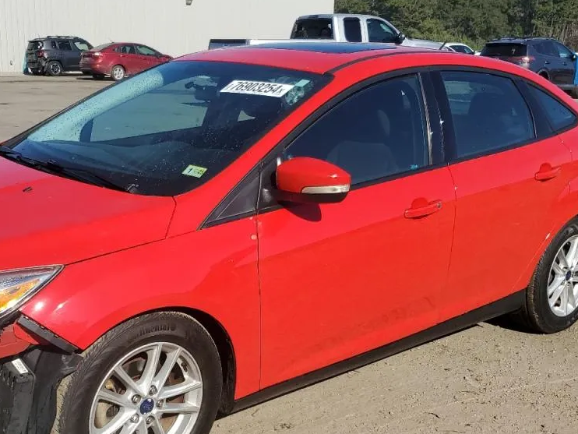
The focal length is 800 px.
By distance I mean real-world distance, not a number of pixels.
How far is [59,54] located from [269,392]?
35.2 m

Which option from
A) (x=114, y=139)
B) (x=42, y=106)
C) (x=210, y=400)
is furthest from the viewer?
(x=42, y=106)

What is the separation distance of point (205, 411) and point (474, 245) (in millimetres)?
1703

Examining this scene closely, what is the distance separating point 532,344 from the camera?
4.87m

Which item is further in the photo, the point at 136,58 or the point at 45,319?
the point at 136,58

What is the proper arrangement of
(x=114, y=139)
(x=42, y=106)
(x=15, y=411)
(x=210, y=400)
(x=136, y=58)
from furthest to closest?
(x=136, y=58)
(x=42, y=106)
(x=114, y=139)
(x=210, y=400)
(x=15, y=411)

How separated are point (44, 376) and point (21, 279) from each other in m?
0.34

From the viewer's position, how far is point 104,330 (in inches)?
107

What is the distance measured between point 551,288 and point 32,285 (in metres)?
3.26

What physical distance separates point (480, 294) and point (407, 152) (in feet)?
3.07

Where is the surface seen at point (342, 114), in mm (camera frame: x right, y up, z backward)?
(235, 456, -3677)

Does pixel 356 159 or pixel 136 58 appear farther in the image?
pixel 136 58

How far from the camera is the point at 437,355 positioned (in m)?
4.66

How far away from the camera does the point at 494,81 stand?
457cm

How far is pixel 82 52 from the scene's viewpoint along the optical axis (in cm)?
3454

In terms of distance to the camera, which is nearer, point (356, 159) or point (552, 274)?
point (356, 159)

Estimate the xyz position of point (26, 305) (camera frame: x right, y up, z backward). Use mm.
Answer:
(-880, -297, -2615)

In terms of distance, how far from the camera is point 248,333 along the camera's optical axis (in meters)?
3.21

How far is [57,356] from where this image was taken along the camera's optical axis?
2.67 meters

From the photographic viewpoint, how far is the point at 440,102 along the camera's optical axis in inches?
162

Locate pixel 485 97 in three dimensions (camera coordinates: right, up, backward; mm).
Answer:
(1043, 637, -4461)

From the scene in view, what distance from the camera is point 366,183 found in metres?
3.66

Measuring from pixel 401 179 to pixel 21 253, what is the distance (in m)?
1.82
